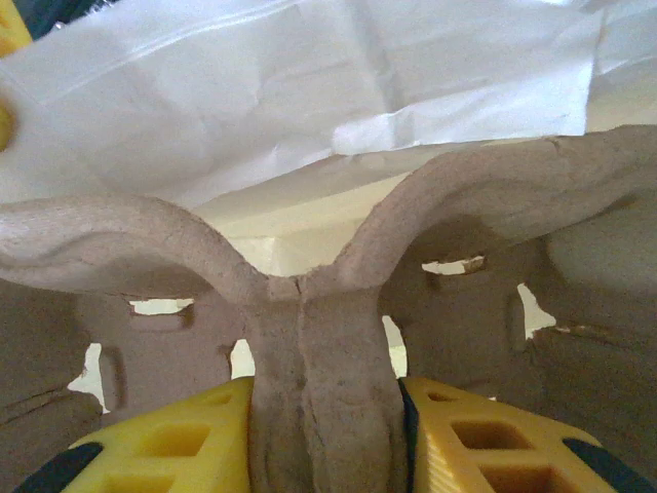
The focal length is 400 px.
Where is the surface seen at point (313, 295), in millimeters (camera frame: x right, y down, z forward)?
(-2, 8, 71)

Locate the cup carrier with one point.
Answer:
[503, 195]

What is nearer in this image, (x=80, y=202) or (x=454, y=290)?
(x=80, y=202)

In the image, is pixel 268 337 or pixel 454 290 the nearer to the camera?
pixel 268 337

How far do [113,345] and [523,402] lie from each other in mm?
126

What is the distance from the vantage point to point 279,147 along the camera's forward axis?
0.729 feet

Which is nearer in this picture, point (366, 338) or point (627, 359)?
point (366, 338)

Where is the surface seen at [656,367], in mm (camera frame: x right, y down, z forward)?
(86, 31, 104)

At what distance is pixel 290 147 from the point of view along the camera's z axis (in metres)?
0.221

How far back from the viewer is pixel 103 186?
237mm

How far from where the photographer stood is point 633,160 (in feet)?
0.283

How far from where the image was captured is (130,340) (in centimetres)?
12.3

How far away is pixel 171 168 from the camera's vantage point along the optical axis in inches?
9.21

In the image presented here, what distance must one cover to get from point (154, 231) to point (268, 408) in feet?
0.125

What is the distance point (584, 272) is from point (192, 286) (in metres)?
0.107

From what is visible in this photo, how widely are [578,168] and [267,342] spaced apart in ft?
0.232

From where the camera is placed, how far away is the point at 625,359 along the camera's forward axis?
4.26 inches

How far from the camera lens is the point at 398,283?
11.0 cm
